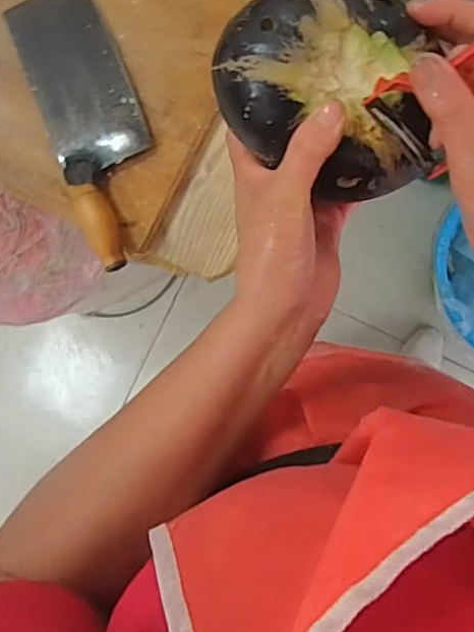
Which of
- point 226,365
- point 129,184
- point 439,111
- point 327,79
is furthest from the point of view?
point 129,184

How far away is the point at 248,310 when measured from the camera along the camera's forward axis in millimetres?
310

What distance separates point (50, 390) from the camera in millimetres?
1436

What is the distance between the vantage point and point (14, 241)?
992mm

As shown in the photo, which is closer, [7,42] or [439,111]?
[439,111]

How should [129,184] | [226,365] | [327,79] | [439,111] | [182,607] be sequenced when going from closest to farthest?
[182,607]
[439,111]
[327,79]
[226,365]
[129,184]

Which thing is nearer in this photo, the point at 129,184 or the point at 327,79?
the point at 327,79

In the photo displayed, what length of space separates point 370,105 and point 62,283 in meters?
0.78

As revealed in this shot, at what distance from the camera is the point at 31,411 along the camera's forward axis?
4.875 feet

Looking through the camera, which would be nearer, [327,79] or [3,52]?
[327,79]

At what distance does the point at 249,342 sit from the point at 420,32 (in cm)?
18.8

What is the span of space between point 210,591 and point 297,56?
9.07 inches

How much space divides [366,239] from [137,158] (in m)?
0.77

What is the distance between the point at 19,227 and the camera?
98.8 centimetres

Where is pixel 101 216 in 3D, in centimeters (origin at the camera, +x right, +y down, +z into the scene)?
(-14.2, -10.7, 60.6)

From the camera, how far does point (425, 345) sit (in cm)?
128.5

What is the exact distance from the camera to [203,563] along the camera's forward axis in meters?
0.24

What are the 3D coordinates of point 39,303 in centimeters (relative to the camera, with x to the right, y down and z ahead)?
(-32.2, -2.9, 97.8)

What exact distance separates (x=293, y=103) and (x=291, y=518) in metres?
0.19

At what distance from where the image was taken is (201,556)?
243mm

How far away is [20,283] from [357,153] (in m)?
0.82

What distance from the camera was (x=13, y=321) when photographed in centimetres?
98.9

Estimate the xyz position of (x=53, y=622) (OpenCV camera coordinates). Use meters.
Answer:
(-0.077, 0.127, 0.281)
